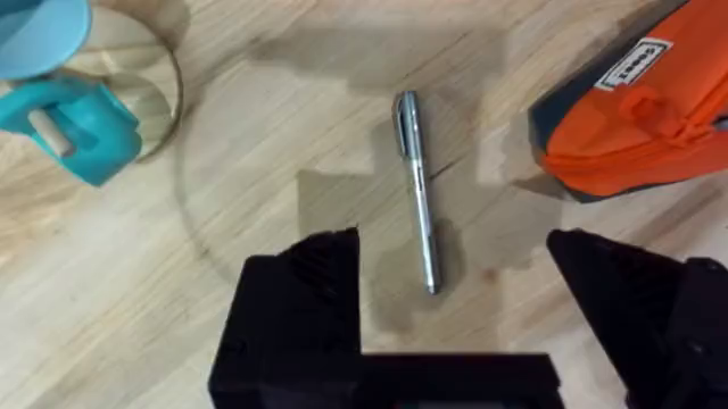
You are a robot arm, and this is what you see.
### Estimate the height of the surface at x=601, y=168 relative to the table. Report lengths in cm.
About 6 cm

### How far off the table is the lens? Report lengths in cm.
About 29 cm

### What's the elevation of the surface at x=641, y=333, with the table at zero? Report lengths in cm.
About 17 cm

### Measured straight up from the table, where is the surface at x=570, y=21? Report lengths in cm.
About 0 cm

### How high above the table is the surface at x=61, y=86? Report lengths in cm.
About 9 cm

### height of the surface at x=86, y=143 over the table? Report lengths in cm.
About 8 cm

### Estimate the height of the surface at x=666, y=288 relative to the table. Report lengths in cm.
About 16 cm

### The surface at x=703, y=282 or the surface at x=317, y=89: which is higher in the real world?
The surface at x=703, y=282

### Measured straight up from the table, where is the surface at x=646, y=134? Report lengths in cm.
About 8 cm

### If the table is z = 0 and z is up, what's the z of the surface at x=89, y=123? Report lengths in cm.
About 8 cm

